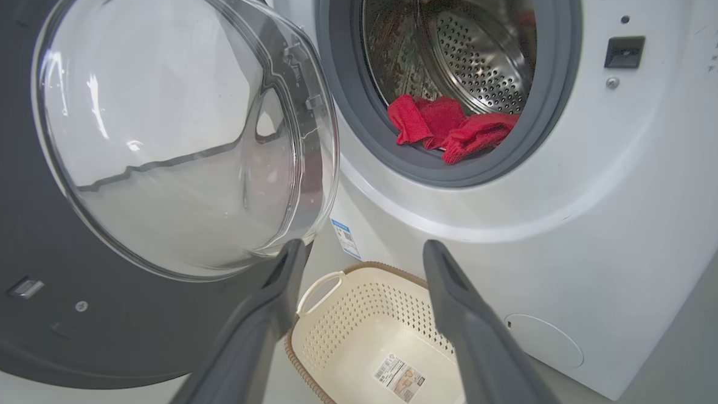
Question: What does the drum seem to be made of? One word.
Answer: Metal

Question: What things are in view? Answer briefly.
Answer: Washing machine, red cloth items, cream basket, gripper fingers

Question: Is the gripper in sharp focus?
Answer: No, it's blurry

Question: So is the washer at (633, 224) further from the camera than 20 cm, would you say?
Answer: yes

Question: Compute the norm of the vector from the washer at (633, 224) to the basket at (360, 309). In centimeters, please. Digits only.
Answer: 44.7

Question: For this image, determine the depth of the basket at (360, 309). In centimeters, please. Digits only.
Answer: 57.8

